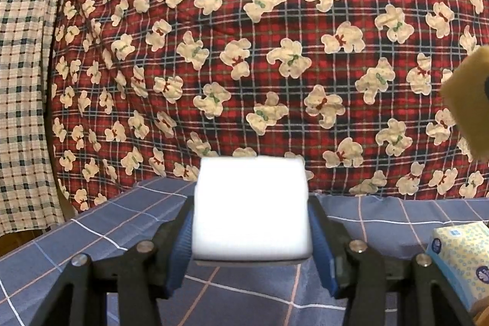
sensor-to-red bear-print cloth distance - 373 mm.
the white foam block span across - 53 mm.
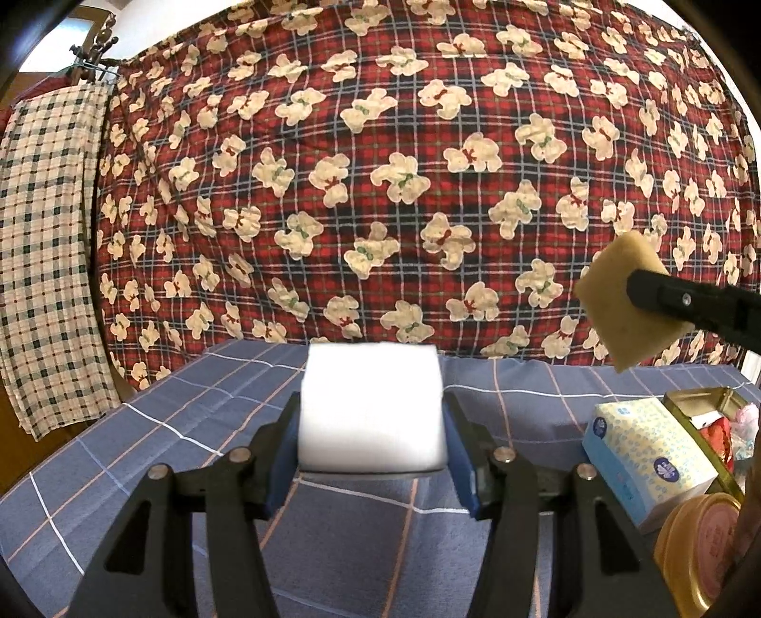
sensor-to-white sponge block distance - 103 mm.
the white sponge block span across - 53 mm.
